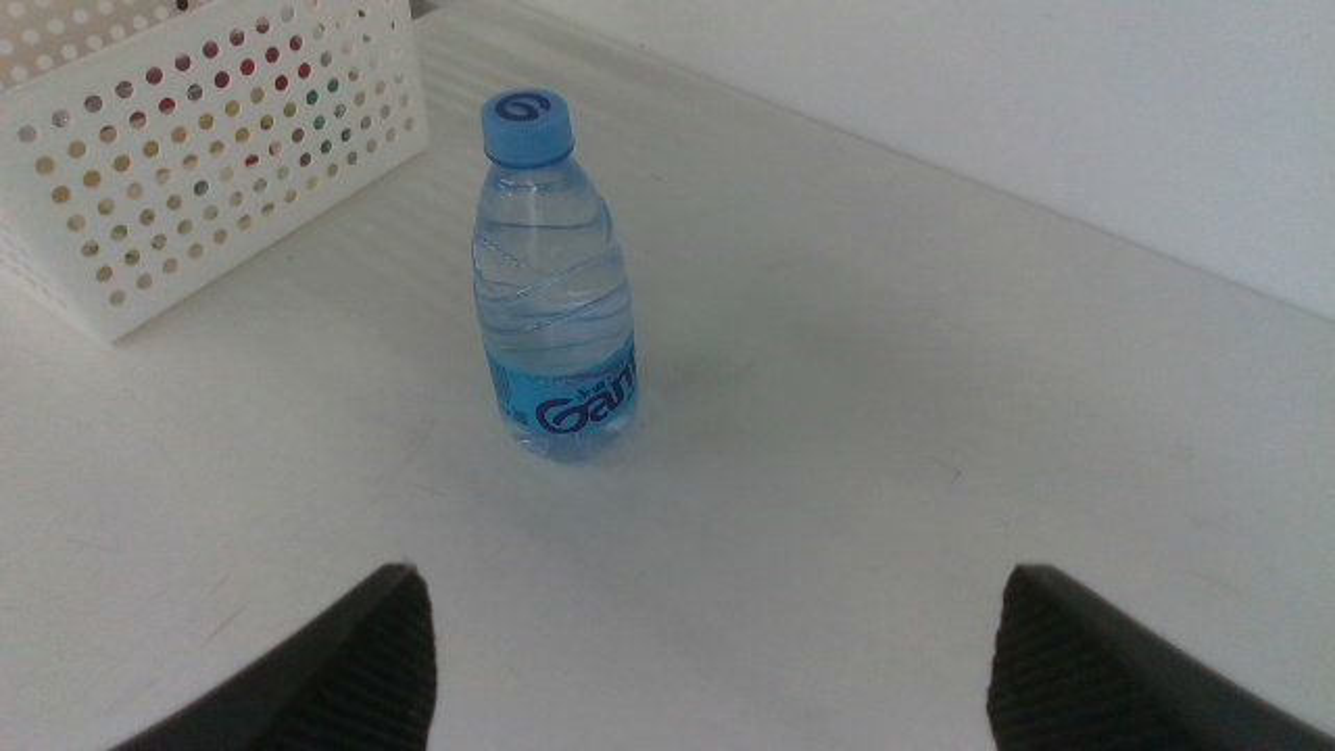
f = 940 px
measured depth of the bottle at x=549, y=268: 35.2cm.
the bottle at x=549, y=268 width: 5.9cm.
